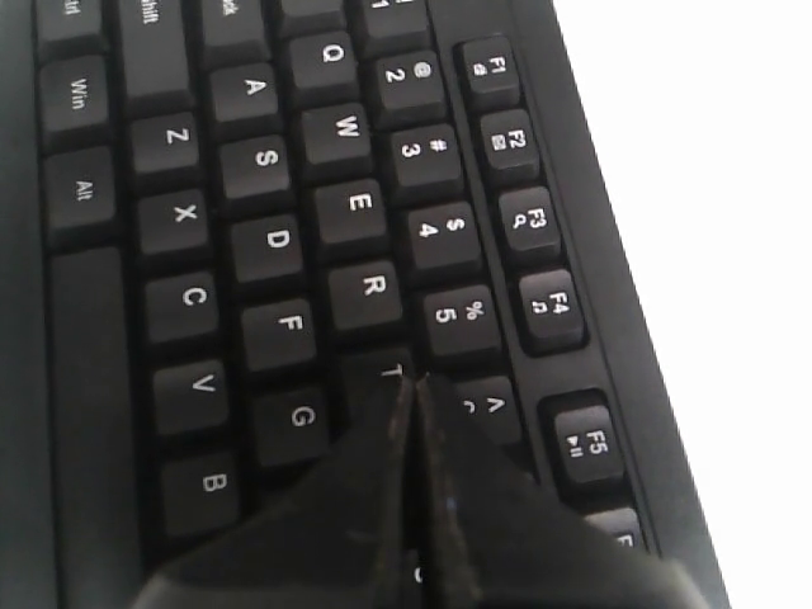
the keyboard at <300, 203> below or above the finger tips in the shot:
Above.
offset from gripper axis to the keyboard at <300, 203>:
0.025 m to the left and 0.041 m up.
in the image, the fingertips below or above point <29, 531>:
Above.
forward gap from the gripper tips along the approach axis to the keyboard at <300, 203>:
0.036 m.
